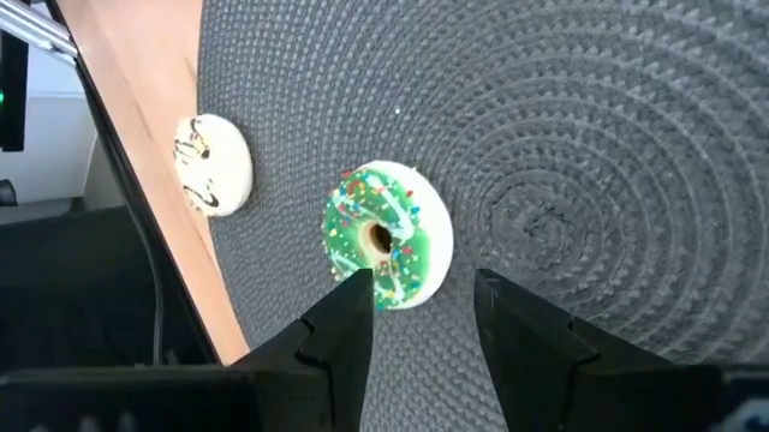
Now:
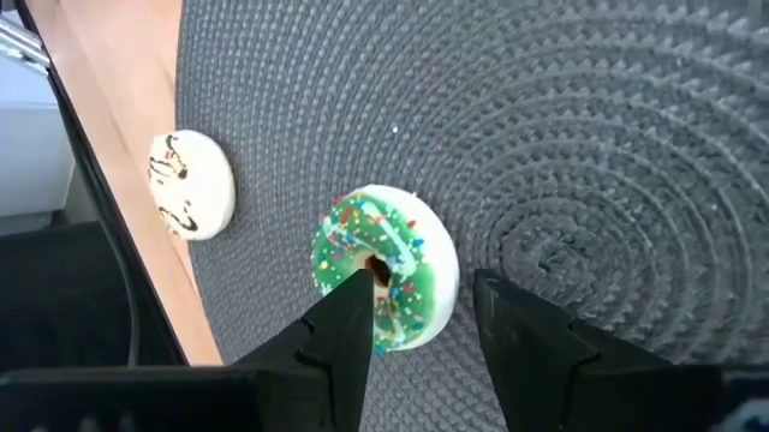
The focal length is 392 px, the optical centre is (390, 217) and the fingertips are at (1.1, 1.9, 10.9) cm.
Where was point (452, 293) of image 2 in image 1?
[446, 256]
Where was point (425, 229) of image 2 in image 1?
[422, 198]
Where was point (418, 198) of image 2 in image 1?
[417, 172]
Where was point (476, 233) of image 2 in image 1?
[469, 203]
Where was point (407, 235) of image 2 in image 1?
[406, 204]
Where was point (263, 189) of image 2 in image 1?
[279, 168]
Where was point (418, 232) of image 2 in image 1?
[415, 200]
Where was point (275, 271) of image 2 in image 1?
[289, 244]
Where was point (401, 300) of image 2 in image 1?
[401, 261]
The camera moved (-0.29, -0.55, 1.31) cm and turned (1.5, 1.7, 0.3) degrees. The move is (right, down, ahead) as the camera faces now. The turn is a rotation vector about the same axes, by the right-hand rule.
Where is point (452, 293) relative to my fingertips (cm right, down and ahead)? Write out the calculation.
Match in image 1: (446, 256)
Lens distortion: small
With the camera's turn undone = (446, 256) rotated by (-1.5, -1.7, -0.3) degrees = (435, 266)
Shift in y = 266 - 293 = -27 px
Pixels from centre = 266 - 217 = 49 px
Depth = (focal length * move down - pixels from centre * move ahead) / shift = (392 * (-0.55) - 49 * 1.31) / (-27) = (-215.6 - 64.19) / (-27) = -279.79 / (-27) = 10.4 cm
Right of the camera = (x - centre x) * depth / focal length = (452 - 390) * 10.4 / 392 = 1.6 cm
Down from the camera = (y - centre y) * depth / focal length = (293 - 217) * 10.4 / 392 = 2.0 cm
Offset = (right, down, depth) - fingertips = (1.6, 2.0, 10.4) - (1.1, 1.9, 10.9) = (0.5, 0.1, -0.5) cm
Would the fingertips close on that exact spot? yes
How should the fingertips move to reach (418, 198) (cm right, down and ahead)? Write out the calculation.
Match in image 1: (417, 172)
Lens distortion: small
With the camera's turn undone = (417, 172) rotated by (-1.5, -1.7, -0.3) degrees = (405, 182)
Shift in y = 182 - 198 = -16 px
Pixels from centre = 182 - 217 = -35 px
Depth = (focal length * move down - pixels from centre * move ahead) / shift = (392 * (-0.55) - (-35) * 1.31) / (-16) = (-215.6 - (-45.85)) / (-16) = -169.75 / (-16) = 10.6 cm
Right of the camera = (x - centre x) * depth / focal length = (418 - 390) * 10.6 / 392 = 0.8 cm
Down from the camera = (y - centre y) * depth / focal length = (198 - 217) * 10.6 / 392 = -0.5 cm
Offset = (right, down, depth) - fingertips = (0.8, -0.5, 10.6) - (1.1, 1.9, 10.9) = (-0.3, -2.4, -0.3) cm
Would the fingertips close on that exact spot? no
